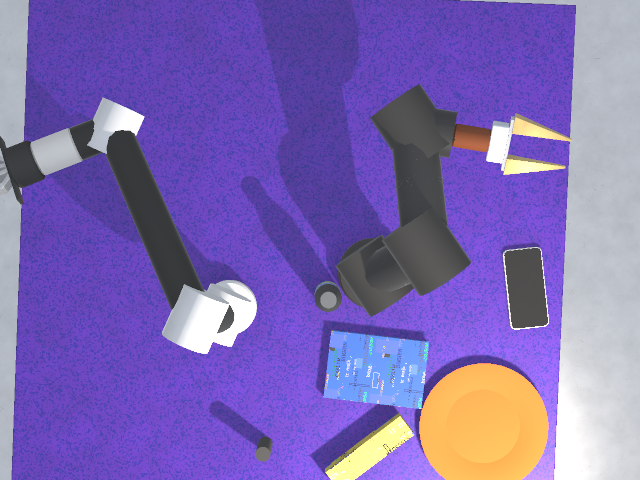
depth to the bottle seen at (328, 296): 1.76 m
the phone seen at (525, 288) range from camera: 1.91 m
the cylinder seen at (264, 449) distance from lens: 1.84 m
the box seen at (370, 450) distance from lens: 1.89 m
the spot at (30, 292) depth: 1.92 m
